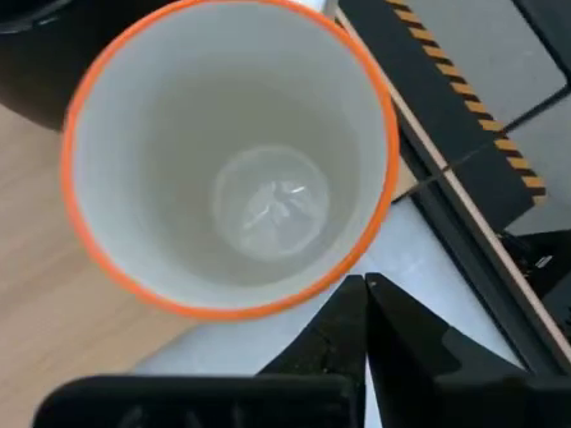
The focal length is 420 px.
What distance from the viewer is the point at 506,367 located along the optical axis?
0.058 meters

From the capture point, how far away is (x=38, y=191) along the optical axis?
0.714 feet

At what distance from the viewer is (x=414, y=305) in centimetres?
8.1

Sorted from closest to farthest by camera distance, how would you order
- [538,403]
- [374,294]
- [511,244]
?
[538,403] < [374,294] < [511,244]

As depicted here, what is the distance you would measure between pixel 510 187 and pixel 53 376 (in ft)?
3.746

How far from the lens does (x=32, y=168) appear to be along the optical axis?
21.9 cm

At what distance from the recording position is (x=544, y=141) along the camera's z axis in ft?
3.560

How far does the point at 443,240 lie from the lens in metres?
0.236

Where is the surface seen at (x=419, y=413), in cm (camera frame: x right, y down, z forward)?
(2.1, 3.1, 6.1)

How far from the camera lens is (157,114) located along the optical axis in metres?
0.131

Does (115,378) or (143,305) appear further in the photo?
(143,305)

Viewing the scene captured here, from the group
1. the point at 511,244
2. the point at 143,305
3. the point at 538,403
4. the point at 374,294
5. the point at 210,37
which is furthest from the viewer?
the point at 511,244

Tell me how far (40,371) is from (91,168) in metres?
0.146

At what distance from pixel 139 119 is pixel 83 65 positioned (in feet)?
0.102

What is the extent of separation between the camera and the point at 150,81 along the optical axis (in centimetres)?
12.2

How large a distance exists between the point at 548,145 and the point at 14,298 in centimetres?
124.7

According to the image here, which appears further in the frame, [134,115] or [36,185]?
[36,185]

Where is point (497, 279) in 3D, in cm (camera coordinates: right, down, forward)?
(12.2, 3.7, 22.6)

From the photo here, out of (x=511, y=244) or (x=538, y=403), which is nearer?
(x=538, y=403)

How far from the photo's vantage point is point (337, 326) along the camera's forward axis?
73mm

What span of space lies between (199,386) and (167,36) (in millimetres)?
104

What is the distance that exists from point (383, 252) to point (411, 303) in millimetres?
166

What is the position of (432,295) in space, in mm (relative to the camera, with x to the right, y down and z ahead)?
(88, 49, 240)
